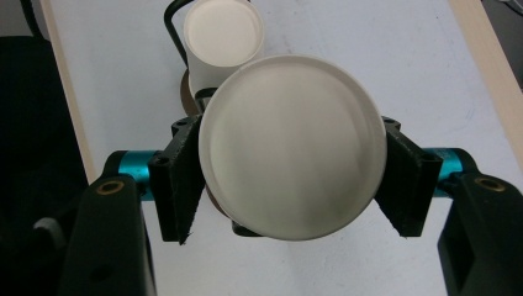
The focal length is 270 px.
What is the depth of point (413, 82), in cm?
35.0
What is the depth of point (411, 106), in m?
0.345
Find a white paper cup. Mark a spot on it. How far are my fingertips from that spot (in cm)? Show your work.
Where the fingertips would meet: pixel (282, 163), depth ≈ 11.2 cm
White paper cup: pixel (223, 24), depth ≈ 17.9 cm
Forward = object depth - fingertip depth = 17.9 - 11.2 = 6.7 cm
Right of the fingertips ≈ -3.4 cm
Down from the fingertips ≈ -8.9 cm
Distance = √(forward² + right² + down²) = √(6.7² + (-3.4)² + (-8.9)²) = 11.6 cm
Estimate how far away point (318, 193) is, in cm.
9.0
